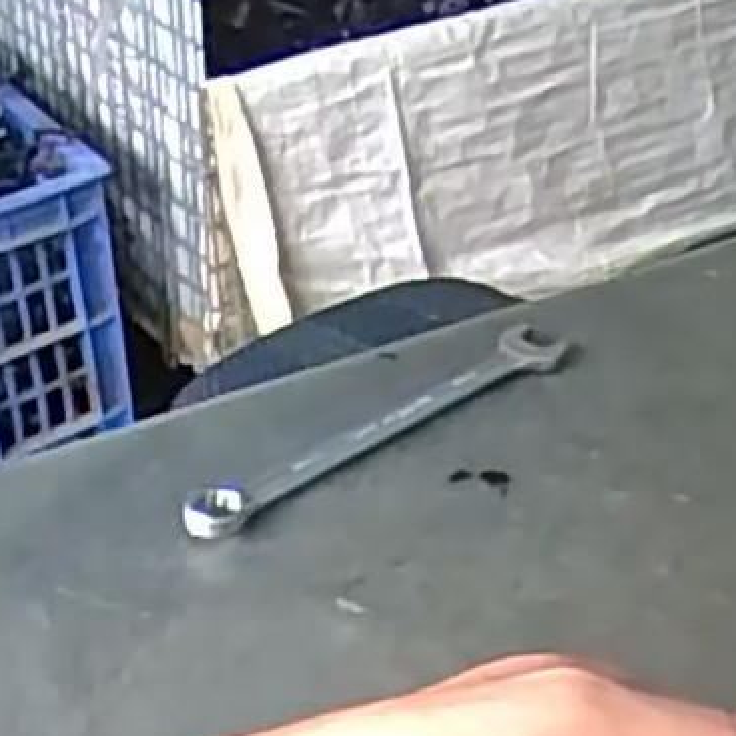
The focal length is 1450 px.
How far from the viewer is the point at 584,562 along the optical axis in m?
0.459

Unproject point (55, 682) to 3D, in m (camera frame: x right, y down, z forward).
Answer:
(-0.090, 0.091, 0.427)

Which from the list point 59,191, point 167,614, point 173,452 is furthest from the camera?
point 59,191

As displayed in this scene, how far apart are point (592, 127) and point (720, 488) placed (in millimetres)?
1170

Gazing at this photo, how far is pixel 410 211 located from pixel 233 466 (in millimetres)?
1072

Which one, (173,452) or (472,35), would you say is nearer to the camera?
(173,452)

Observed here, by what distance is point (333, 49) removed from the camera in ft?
4.720

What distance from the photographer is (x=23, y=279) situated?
56.51 inches

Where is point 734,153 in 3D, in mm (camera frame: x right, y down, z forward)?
(442, -259, 1725)

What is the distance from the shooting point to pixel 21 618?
0.454m

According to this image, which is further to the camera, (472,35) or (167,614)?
(472,35)

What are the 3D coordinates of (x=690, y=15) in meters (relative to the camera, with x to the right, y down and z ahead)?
(0.371, -0.406, 1.637)

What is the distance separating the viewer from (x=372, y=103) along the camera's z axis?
1466 mm

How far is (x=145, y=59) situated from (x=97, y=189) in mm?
178

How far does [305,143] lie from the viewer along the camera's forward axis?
144.8 centimetres

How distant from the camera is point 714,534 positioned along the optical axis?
1.550 feet

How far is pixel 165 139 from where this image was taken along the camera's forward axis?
1560 millimetres

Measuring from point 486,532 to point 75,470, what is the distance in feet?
0.461

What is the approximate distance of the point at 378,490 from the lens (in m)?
0.495

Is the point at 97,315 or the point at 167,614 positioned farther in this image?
the point at 97,315

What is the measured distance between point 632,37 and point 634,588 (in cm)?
125.8

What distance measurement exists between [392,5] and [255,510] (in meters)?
1.172

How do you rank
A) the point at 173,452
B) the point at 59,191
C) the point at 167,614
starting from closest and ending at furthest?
1. the point at 167,614
2. the point at 173,452
3. the point at 59,191
